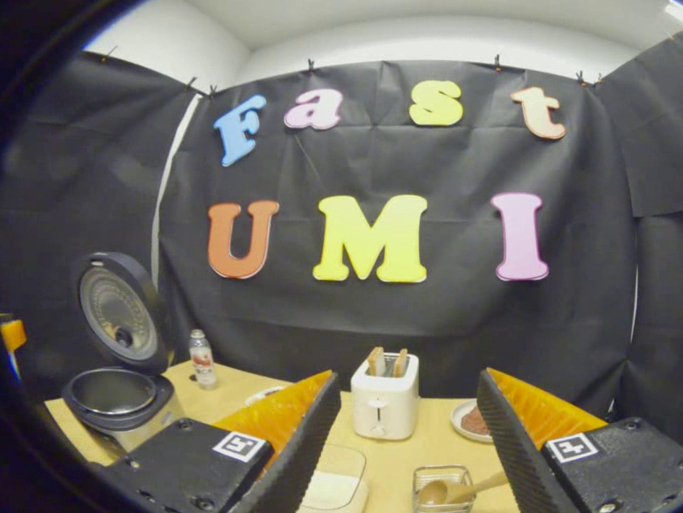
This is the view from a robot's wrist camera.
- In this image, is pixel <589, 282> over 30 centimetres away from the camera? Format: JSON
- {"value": true}
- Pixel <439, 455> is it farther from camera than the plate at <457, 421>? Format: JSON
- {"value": false}
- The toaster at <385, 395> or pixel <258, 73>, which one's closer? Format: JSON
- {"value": "toaster at <385, 395>"}
